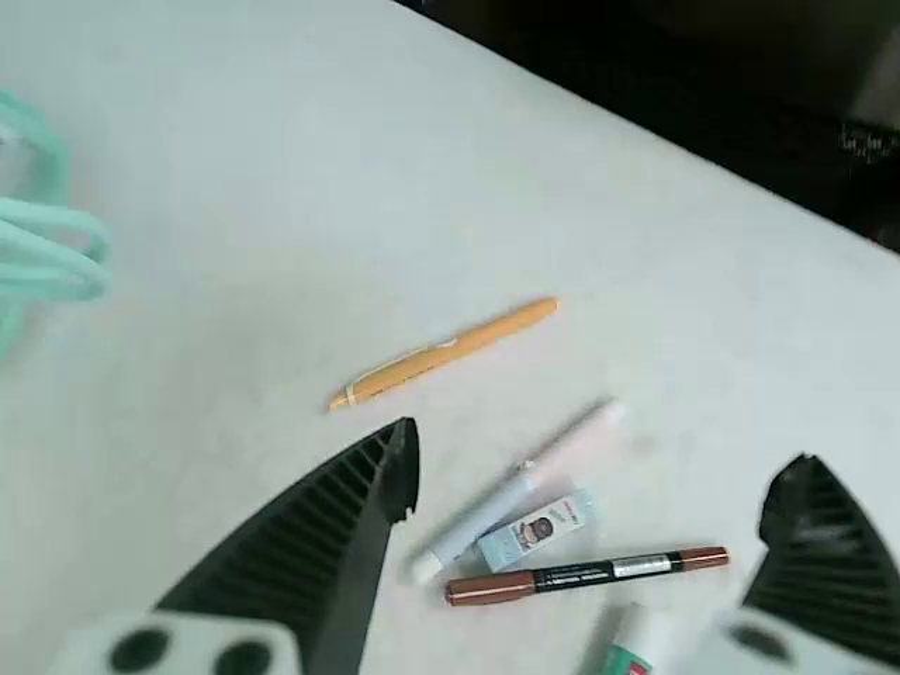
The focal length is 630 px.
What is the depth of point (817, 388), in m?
0.353
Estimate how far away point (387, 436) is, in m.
0.132
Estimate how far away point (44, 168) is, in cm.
36.6
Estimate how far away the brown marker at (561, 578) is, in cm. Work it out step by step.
Real size ~ 13.7 cm
Opposite edges: (444, 595), (728, 555)
Apparent size = sqrt((728 - 444)**2 + (595 - 555)**2) = 287 px
Depth = focal length * real size / apparent size = 630 * 13.7 / 287 = 30.1 cm
